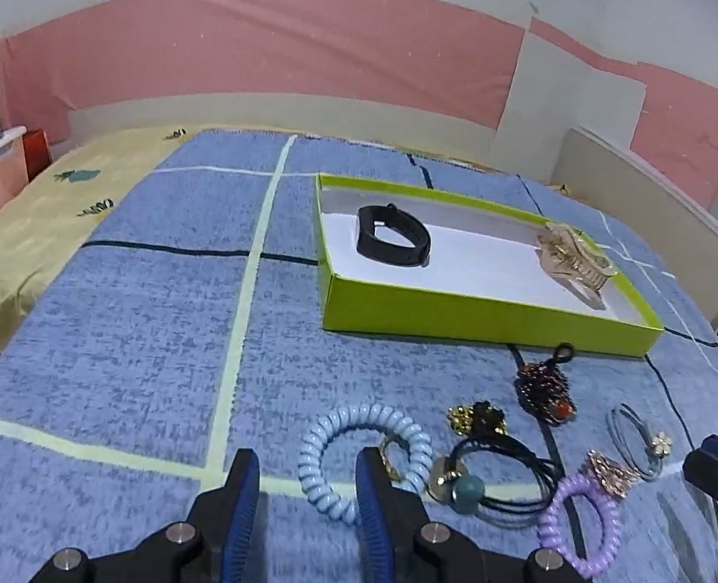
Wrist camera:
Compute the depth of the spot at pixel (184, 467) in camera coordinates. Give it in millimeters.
125 mm

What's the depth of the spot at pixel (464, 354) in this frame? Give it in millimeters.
210 mm

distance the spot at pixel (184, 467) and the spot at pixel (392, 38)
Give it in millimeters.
1453 mm

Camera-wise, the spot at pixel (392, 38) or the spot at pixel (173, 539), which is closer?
the spot at pixel (173, 539)

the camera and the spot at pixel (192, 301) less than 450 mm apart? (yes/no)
yes

